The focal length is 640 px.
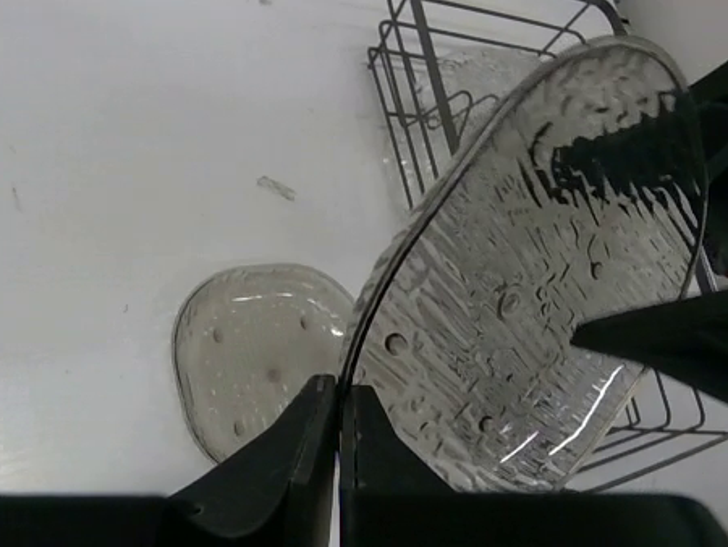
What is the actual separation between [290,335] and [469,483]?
280 millimetres

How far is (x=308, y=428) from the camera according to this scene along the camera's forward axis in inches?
4.23

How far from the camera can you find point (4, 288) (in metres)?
0.359

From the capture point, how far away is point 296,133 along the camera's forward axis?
505 millimetres

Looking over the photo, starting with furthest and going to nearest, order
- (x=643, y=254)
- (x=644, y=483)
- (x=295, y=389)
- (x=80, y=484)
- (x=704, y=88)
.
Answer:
1. (x=644, y=483)
2. (x=295, y=389)
3. (x=80, y=484)
4. (x=704, y=88)
5. (x=643, y=254)

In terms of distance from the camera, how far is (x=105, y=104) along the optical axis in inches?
16.92

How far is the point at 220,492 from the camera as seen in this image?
79 millimetres

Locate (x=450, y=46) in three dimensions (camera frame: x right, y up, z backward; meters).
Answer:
(0.084, 0.221, -0.636)

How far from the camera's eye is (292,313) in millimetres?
449

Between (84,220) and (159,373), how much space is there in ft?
0.344

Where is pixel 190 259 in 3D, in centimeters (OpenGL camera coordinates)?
(-11.5, 0.9, -42.3)

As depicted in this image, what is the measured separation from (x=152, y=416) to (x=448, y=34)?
0.461m

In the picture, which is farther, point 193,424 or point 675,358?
point 193,424

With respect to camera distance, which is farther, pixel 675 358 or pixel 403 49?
pixel 403 49

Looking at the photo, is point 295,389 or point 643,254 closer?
point 643,254

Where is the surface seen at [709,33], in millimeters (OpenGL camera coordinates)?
(440, 305, -827)

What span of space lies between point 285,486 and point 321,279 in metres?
0.391

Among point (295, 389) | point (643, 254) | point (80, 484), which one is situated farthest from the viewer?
point (295, 389)

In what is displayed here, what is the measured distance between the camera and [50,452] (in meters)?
0.343

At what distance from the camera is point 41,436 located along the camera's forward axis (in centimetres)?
34.3

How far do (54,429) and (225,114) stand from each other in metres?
0.251

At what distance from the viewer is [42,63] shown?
0.416 metres

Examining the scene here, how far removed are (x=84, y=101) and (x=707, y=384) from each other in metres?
0.395
